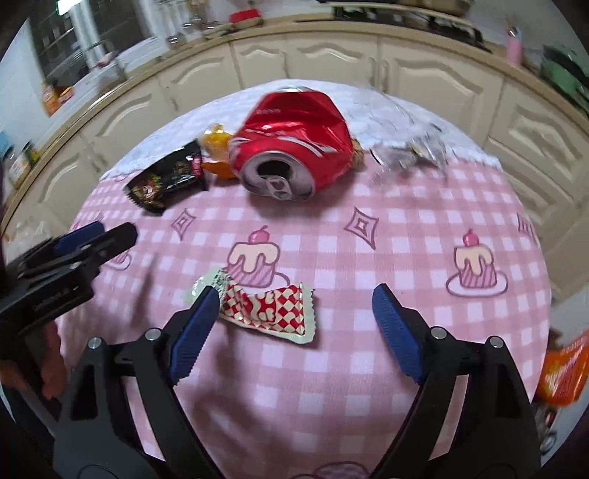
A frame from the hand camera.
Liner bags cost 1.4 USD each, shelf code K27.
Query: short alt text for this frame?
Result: Robot gripper over litter on a kitchen table
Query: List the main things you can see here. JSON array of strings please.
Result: ["crushed red can", "black wrapper", "checked wrapper", "yellow-orange crumpled item", "clear crumpled plastic", "pink checked tablecloth", "table", "cream cabinets", "countertop", "stove top", "black gripper fingers with blue pads"]
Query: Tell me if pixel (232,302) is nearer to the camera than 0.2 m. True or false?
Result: True.
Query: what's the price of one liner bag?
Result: Each liner bag costs 1.4 USD.
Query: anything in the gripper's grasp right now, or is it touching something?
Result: Nothing, jaws are open
